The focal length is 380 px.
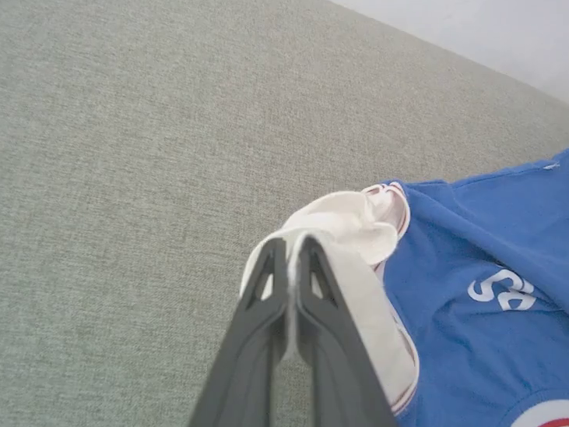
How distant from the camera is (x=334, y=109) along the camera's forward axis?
0.882 ft

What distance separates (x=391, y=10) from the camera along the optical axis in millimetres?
571

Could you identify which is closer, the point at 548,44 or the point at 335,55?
the point at 335,55

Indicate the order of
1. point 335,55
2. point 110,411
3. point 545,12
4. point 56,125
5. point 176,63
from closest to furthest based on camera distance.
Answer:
point 110,411 → point 56,125 → point 176,63 → point 335,55 → point 545,12

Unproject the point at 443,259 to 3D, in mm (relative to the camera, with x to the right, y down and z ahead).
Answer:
(98, 29, 234)

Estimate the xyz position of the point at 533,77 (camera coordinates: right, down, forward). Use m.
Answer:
(0.448, -0.244, 0.649)

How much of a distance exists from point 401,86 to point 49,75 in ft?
0.835

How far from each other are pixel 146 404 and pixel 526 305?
0.730 ft

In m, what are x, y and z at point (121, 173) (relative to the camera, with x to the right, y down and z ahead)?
(-0.081, -0.020, 0.194)

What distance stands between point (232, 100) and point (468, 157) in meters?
0.192

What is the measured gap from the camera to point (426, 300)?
21.7 centimetres

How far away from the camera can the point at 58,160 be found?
186 millimetres

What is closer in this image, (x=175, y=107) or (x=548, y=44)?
(x=175, y=107)

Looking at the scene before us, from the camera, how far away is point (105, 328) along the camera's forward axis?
163 millimetres

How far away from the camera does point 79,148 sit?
0.192 meters

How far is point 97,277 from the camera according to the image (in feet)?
0.560

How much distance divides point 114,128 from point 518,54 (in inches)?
26.76

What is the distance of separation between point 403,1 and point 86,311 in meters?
0.598

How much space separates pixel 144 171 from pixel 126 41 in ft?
0.327

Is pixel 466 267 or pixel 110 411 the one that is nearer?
pixel 110 411

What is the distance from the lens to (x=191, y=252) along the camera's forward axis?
0.189 metres

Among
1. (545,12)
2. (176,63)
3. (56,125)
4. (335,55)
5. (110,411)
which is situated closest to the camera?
(110,411)

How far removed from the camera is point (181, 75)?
24.0cm
